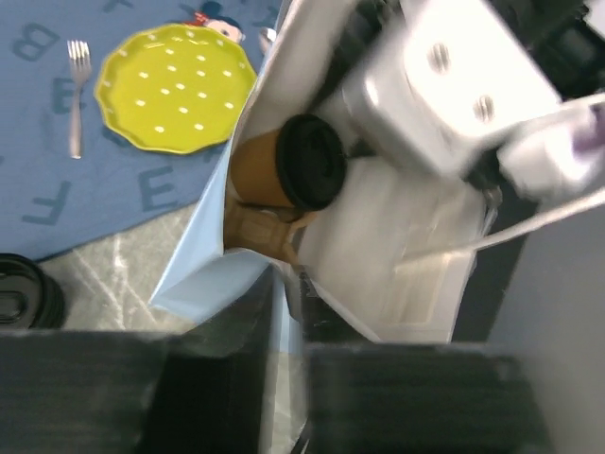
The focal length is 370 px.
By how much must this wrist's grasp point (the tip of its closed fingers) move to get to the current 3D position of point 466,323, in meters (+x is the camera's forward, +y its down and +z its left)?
(0.264, 0.088, -0.191)

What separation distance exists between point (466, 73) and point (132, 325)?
0.392 metres

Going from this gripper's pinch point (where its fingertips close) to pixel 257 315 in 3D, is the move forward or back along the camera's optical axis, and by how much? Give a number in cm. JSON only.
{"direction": "back", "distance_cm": 5.7}

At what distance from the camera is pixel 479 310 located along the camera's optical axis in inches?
16.49

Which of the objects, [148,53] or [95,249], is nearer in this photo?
[95,249]

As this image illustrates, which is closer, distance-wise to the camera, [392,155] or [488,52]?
[488,52]

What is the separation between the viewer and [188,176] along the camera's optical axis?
0.442 metres

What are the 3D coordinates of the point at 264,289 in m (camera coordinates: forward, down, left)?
(0.112, 0.018, 0.011)

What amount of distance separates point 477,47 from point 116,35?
54.5cm

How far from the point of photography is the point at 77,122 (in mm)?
453

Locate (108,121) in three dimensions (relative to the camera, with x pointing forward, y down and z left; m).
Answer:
(0.438, -0.129, 0.230)

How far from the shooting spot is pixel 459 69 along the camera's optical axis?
99 millimetres

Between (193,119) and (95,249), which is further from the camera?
(193,119)

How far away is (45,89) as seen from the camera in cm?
46.5

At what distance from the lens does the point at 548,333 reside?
16.43 inches

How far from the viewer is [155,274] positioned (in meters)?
0.407

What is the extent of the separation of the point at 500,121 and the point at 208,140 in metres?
0.398

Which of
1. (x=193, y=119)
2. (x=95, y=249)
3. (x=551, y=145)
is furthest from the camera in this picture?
(x=193, y=119)

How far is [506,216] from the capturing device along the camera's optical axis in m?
0.460

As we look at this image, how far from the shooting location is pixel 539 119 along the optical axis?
0.105 m

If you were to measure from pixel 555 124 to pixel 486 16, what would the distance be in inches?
1.38

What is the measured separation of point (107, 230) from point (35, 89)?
0.722ft

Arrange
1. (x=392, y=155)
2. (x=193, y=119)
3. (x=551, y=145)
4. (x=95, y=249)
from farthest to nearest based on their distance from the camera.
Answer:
(x=193, y=119)
(x=95, y=249)
(x=392, y=155)
(x=551, y=145)

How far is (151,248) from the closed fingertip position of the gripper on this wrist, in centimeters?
31.3

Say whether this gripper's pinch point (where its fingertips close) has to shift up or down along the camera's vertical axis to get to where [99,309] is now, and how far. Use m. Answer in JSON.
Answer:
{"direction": "down", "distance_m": 0.068}

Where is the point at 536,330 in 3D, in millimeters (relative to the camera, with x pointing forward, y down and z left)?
(417, 115, -268)

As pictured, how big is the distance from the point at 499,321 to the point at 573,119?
0.380m
